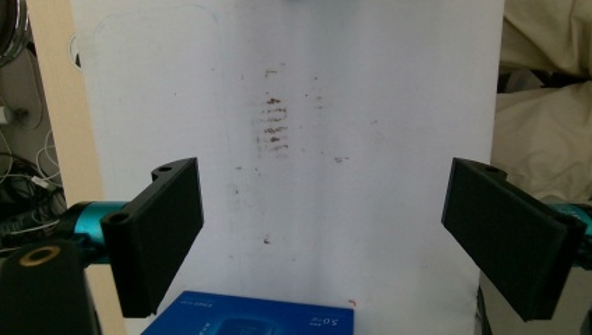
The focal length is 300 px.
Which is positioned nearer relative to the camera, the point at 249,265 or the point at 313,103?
the point at 313,103

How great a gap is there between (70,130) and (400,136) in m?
0.461

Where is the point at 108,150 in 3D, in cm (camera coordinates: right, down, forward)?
(-26.3, -2.5, 42.1)

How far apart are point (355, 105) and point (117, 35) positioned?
31.2 centimetres

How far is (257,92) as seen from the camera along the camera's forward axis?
361mm

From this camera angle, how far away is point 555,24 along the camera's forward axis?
1.271 ft

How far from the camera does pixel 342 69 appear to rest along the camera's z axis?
336 millimetres

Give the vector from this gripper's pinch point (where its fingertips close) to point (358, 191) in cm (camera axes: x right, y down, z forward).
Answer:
(6.4, 2.1, 24.6)

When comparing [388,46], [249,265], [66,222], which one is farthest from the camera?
[249,265]

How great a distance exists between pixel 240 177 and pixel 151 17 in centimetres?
22.5

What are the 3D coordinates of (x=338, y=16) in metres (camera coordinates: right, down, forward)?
(0.046, -0.164, 0.326)

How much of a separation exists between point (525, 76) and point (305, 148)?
0.424m

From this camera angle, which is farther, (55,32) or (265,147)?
(55,32)

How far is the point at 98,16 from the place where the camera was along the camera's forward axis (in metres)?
0.383

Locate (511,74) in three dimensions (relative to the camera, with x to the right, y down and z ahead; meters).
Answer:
(0.363, -0.157, 0.506)

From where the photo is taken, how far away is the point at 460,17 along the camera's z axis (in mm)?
303

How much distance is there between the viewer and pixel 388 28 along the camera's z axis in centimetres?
31.9

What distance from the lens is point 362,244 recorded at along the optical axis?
0.372 metres

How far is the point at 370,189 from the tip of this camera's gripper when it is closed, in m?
0.256

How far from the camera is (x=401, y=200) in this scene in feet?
1.154

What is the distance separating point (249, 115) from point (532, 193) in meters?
0.414

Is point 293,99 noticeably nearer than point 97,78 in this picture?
Yes

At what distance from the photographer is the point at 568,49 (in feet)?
1.332

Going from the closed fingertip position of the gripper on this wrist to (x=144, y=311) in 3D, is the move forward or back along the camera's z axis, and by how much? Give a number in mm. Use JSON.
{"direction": "back", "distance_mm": 41}

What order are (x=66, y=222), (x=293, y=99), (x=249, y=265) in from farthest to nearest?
(x=249, y=265) > (x=293, y=99) > (x=66, y=222)

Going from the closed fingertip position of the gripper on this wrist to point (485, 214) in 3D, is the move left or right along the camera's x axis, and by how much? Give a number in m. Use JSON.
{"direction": "right", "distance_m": 0.044}

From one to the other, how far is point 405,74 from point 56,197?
5.006 feet
